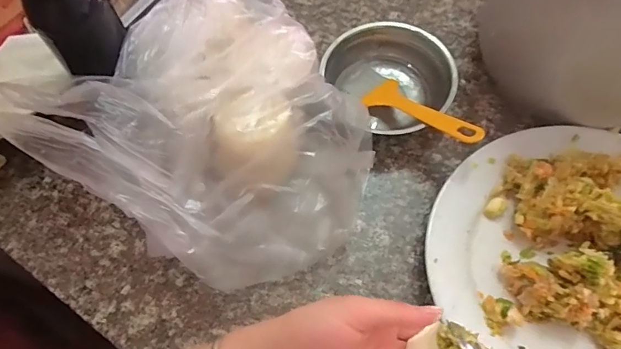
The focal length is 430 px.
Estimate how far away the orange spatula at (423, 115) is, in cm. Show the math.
Opposite edges: (370, 91), (485, 133)
Real size ≈ 10.7 cm
Apparent size = √((485 − 370)² + (133 − 91)²) = 122 px
Distance = focal length × real size ÷ apparent size = 430 × 10.7 ÷ 122 = 37.7 cm
